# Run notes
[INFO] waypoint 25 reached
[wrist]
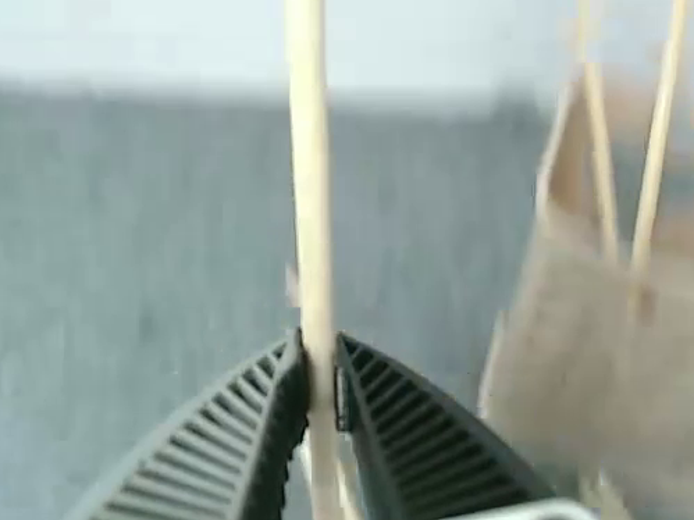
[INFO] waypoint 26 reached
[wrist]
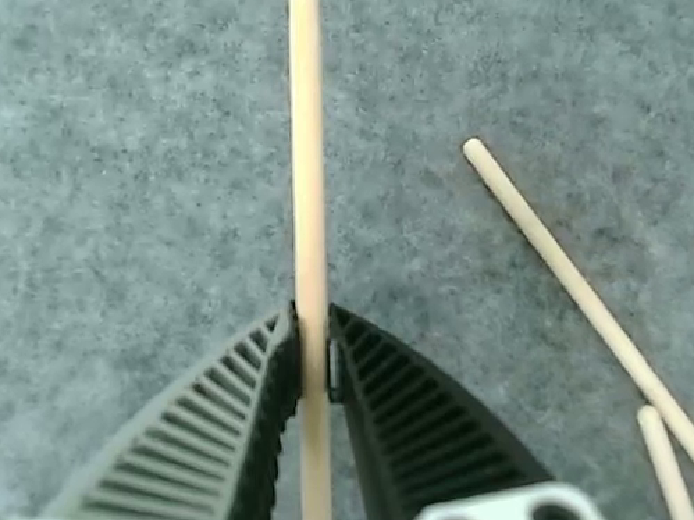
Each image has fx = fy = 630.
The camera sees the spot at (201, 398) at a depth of 3.9 inches.
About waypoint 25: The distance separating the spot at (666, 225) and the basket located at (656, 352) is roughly 6.6 inches.
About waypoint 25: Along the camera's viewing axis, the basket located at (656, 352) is 9.3 inches out.
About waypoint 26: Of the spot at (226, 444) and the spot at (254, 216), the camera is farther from the spot at (254, 216).
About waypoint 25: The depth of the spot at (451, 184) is 15.4 inches.
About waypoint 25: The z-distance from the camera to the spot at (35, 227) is 15.3 inches.
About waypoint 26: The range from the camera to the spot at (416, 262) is 6.8 inches.
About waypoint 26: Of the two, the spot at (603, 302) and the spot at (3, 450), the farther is the spot at (603, 302).
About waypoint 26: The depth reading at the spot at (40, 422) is 6.0 inches.
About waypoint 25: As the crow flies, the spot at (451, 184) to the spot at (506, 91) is 3.7 inches.
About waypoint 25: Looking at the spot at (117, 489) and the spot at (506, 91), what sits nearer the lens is the spot at (117, 489).
